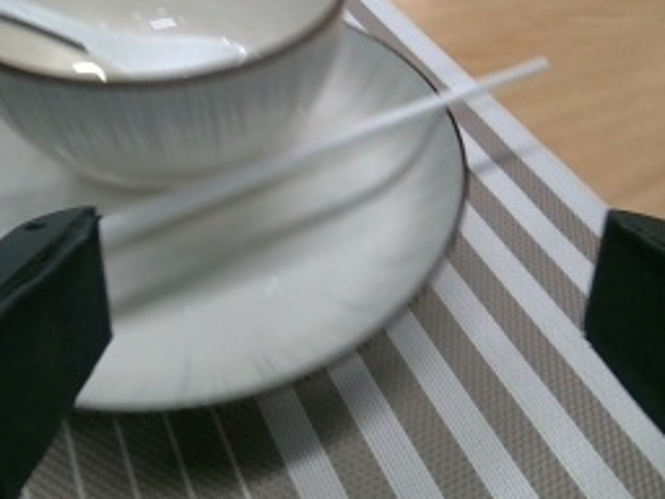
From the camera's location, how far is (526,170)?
0.739 ft

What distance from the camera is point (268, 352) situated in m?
0.156

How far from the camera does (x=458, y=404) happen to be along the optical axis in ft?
0.536

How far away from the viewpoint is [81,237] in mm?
83

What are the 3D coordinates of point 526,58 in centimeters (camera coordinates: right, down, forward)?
(9.3, -9.3, 27.4)

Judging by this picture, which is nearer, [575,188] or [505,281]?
[505,281]

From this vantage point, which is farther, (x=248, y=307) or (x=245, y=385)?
(x=248, y=307)

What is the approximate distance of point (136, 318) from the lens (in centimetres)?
16.4

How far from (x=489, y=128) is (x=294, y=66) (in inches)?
4.73

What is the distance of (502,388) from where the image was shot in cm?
16.7

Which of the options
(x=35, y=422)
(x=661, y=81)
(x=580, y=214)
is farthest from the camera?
(x=661, y=81)

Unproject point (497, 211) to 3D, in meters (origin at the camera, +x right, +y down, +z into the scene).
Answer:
(0.061, -0.014, 0.210)

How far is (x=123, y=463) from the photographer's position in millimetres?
146

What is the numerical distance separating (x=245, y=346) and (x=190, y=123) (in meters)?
0.064

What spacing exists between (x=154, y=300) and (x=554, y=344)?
0.124 meters

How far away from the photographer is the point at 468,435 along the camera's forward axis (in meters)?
0.158

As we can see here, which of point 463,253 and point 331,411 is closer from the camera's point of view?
point 331,411

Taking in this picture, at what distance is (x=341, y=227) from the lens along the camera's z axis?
0.623 ft

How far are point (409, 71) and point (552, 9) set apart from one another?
0.479ft

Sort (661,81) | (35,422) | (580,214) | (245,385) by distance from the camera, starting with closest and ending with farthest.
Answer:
(35,422) → (245,385) → (580,214) → (661,81)

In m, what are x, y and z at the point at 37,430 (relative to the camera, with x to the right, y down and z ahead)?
(-0.039, 0.024, 0.072)

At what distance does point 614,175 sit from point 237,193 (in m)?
0.150

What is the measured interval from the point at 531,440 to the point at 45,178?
179mm
